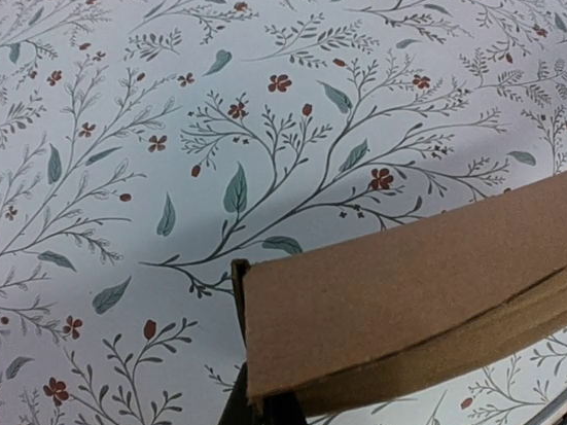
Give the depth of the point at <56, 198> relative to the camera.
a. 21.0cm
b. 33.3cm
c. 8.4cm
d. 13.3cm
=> a.
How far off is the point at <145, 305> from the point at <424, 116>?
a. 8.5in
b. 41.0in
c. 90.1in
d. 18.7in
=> a.
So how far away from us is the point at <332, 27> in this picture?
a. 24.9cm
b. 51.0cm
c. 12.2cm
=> a.
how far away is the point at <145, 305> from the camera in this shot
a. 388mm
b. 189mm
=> b.
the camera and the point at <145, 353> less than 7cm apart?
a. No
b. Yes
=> a.
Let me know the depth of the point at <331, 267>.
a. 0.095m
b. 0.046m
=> a.
